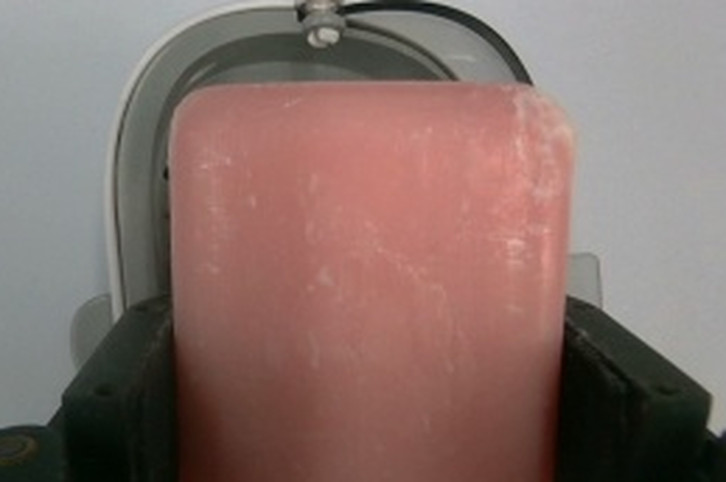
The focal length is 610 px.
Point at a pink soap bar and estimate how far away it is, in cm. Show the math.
Position in the image: (371, 194)
Endpoints: (177, 358), (559, 358)
Apparent span = 559 - 177 = 382 px
Physical span ≈ 5.0 cm
Depth = focal length * physical span / apparent span = 610 * 5.0 / 382 = 8.0 cm
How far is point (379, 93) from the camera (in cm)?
7.5
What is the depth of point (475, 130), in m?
0.074
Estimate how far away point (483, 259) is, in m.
0.075
